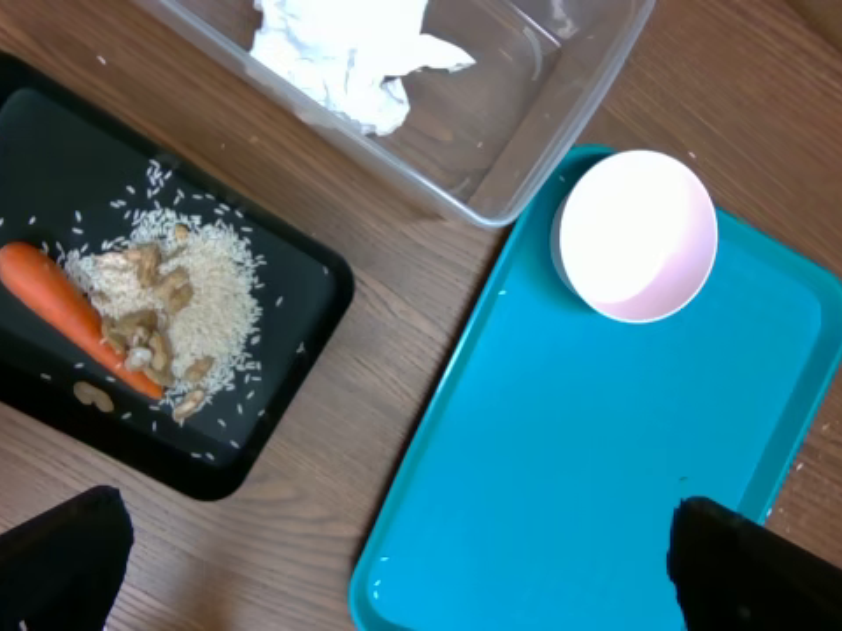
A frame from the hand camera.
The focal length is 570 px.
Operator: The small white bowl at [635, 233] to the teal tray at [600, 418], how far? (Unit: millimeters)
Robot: 147 mm
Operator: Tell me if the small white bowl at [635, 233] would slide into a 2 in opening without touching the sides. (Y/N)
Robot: N
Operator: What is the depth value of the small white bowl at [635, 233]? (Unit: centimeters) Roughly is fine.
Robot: 43 cm
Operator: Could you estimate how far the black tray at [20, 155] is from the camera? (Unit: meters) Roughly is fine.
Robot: 0.37 m
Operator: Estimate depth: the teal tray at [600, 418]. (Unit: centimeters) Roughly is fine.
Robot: 46 cm
